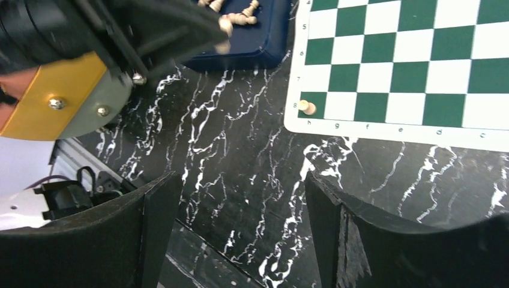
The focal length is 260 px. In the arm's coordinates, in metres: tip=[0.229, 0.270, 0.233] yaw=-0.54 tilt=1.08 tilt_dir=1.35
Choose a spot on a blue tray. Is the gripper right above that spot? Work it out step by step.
Blue tray: at (262, 53)
Going straight down, the gripper lands at: (332, 176)
Offset right in the picture ≈ -0.070 m
Offset up in the picture ≈ 0.161 m
Picture right, in the arm's axes = (cos(yaw), sin(yaw)) = (cos(-0.54), sin(-0.54)) = (0.858, -0.514)
Picture up, in the arm's axes = (-sin(yaw), cos(yaw)) = (0.514, 0.858)
Move = offset right · picture right + offset up · picture up = -0.070 · (0.858, -0.514) + 0.161 · (0.514, 0.858) = (0.023, 0.174) m
Target = tip + move = (0.229, 0.270) + (0.023, 0.174) = (0.252, 0.444) m
Distance to move = √(0.023² + 0.174²) = 0.176 m
Lined up (within 0.02 m)? 0.176 ≥ 0.02, so no
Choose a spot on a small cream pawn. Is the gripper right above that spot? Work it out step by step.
Small cream pawn: at (306, 107)
Going straight down, the gripper lands at: (332, 176)
Offset right in the picture ≈ -0.020 m
Offset up in the picture ≈ 0.086 m
Picture right, in the arm's axes = (cos(yaw), sin(yaw)) = (cos(-0.54), sin(-0.54)) = (0.858, -0.514)
Picture up, in the arm's axes = (-sin(yaw), cos(yaw)) = (0.514, 0.858)
Move = offset right · picture right + offset up · picture up = -0.020 · (0.858, -0.514) + 0.086 · (0.514, 0.858) = (0.027, 0.084) m
Target = tip + move = (0.229, 0.270) + (0.027, 0.084) = (0.256, 0.354) m
Distance to move = √(0.027² + 0.084²) = 0.088 m
Lined up (within 0.02 m)? 0.088 ≥ 0.02, so no
